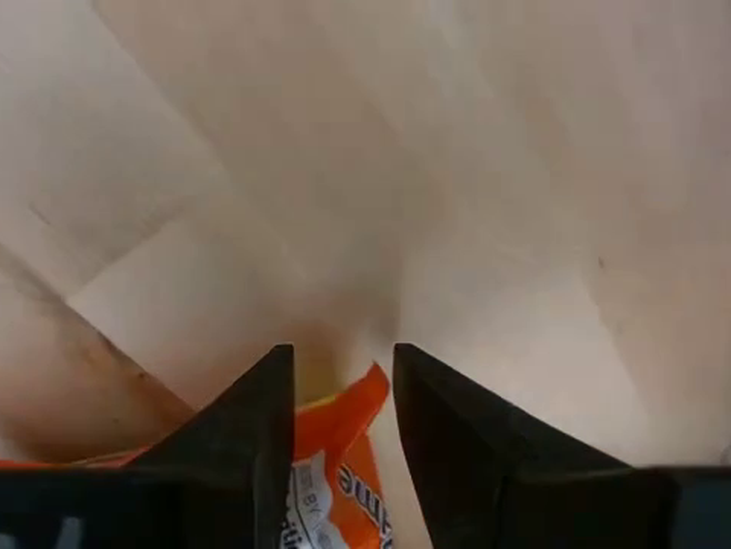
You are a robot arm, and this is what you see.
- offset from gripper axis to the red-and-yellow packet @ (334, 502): left 5 millimetres; down 15 millimetres
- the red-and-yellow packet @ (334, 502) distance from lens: 91 millimetres
